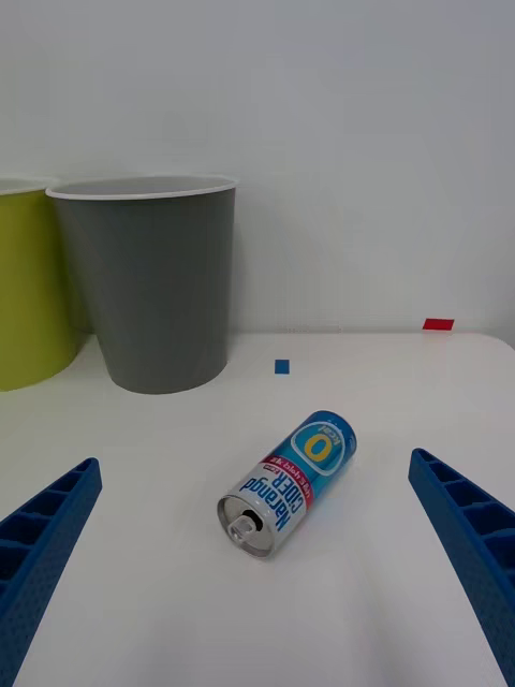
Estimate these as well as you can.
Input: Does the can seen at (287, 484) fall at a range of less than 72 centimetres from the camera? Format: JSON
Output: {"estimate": true}
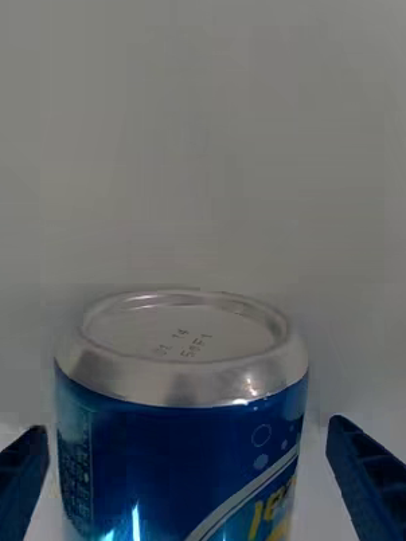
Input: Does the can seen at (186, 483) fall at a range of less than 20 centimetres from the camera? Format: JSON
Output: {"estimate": true}
